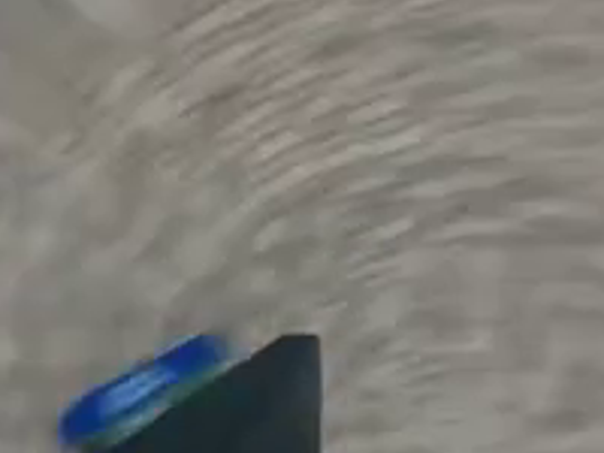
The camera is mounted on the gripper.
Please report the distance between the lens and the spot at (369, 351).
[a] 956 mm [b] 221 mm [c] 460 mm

[b] 221 mm

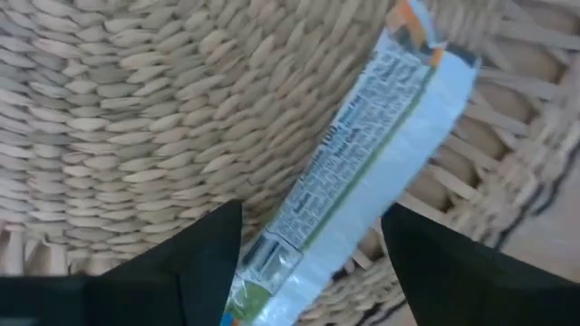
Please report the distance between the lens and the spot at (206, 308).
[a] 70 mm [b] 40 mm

[a] 70 mm

